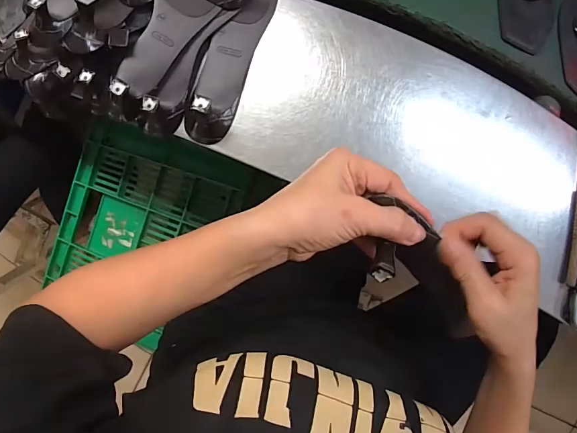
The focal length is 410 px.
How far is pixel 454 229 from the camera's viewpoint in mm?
297

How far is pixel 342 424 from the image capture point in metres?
0.24

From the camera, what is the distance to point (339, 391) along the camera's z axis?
0.25 m

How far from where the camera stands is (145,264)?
11.45 inches

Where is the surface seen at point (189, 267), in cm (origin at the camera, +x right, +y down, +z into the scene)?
(-7.1, 3.7, 29.1)

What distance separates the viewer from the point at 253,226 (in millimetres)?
287

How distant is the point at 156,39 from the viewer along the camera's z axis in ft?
1.27

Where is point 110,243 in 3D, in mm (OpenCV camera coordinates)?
(-306, 49, 664)

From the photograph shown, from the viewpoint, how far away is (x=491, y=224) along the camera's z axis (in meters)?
0.28

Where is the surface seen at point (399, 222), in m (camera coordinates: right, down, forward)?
(0.077, 0.004, 0.277)

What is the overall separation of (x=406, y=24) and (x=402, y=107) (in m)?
0.10

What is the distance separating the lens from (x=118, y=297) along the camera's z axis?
0.946ft

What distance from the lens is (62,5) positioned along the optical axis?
347mm
